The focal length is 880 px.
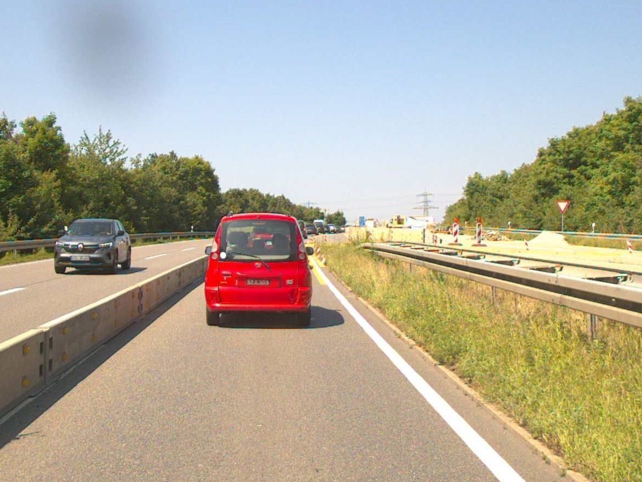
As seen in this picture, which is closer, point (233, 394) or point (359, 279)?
point (233, 394)

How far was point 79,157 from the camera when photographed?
64.5m

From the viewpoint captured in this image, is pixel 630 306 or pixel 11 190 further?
pixel 11 190

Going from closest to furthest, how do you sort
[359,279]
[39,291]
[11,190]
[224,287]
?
1. [224,287]
2. [39,291]
3. [359,279]
4. [11,190]

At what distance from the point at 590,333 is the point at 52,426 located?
5449 mm

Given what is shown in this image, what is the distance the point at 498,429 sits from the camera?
6.84m

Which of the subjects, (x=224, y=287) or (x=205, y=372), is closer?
(x=205, y=372)

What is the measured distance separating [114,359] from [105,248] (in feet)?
58.1

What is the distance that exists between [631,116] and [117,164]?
135 feet

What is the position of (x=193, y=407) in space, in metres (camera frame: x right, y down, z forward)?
(-1.08, 1.35, 7.46)

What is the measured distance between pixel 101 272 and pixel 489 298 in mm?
16974

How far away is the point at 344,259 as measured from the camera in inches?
1103

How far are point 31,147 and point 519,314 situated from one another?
48.6 meters

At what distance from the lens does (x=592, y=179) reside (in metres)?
80.7

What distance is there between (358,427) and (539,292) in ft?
12.2

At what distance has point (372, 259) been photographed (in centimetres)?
2611

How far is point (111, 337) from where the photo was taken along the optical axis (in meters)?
11.4

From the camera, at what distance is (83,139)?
62128mm

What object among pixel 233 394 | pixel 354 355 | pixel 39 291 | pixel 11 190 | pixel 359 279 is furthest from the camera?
pixel 11 190

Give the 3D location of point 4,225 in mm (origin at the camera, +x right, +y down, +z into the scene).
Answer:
(-15029, -678, 41048)

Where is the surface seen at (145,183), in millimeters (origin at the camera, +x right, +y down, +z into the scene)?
(-15669, -4914, 77657)

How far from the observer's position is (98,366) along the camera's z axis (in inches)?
362

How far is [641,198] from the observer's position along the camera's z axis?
2312 inches
